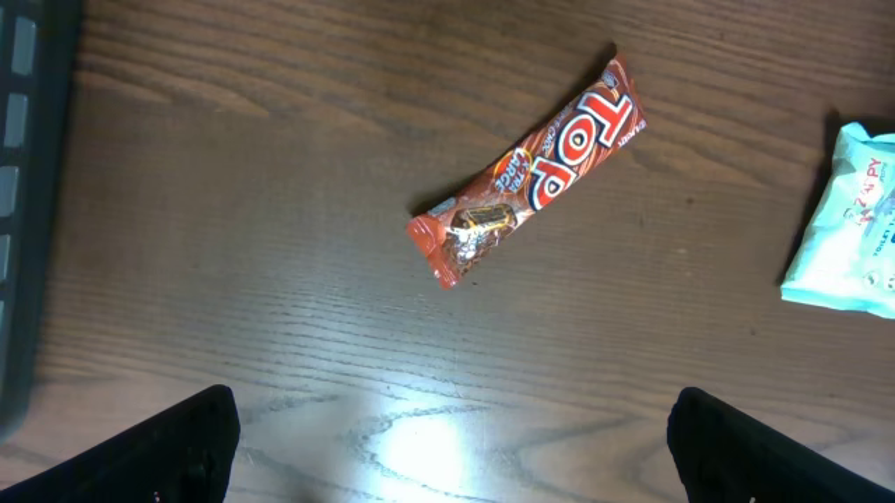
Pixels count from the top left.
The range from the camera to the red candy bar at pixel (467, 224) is 11 in.
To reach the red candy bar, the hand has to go right.
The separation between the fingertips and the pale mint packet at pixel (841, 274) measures 15 in.
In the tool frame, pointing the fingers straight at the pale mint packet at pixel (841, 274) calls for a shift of 11 in to the right and 4 in down.
